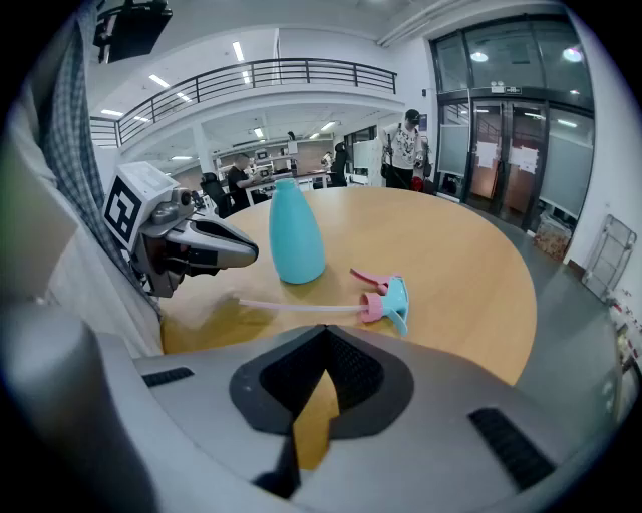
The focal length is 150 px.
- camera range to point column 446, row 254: 23 centimetres.
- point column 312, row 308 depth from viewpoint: 17 centimetres.
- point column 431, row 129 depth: 234 centimetres.
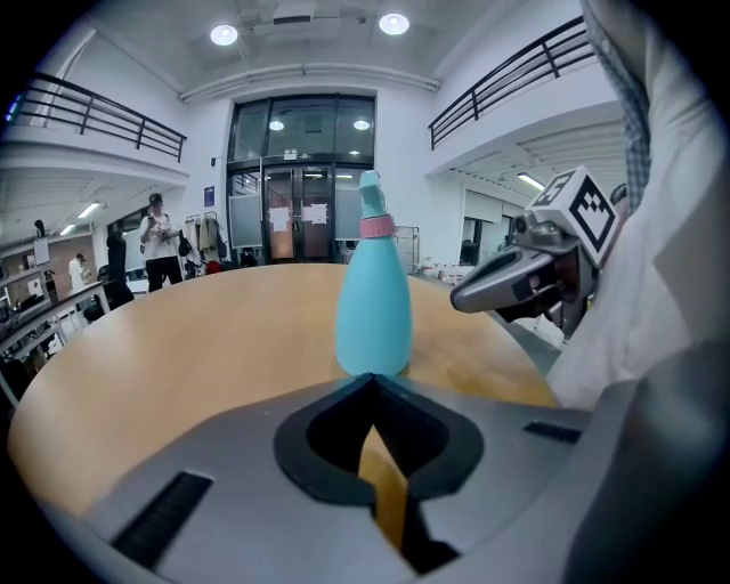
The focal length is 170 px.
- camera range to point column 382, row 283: 12 centimetres.
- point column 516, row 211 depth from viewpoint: 339 centimetres.
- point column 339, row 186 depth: 304 centimetres.
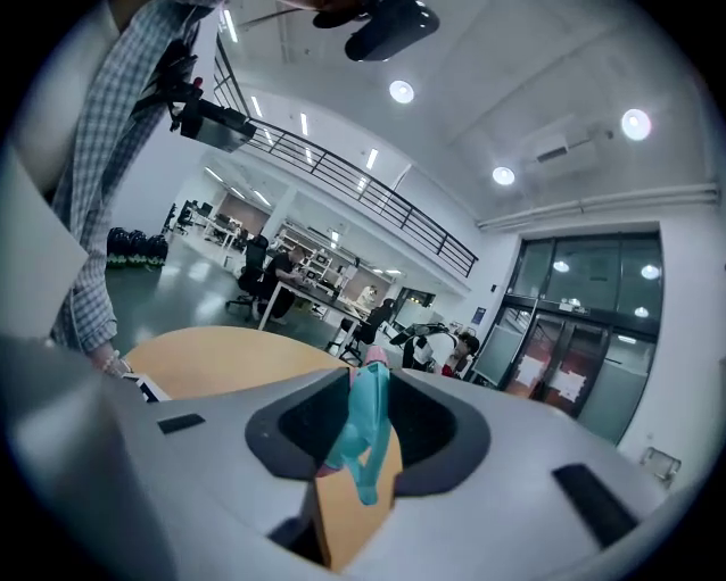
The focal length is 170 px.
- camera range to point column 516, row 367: 236 centimetres.
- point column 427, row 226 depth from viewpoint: 377 centimetres.
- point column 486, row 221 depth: 368 centimetres.
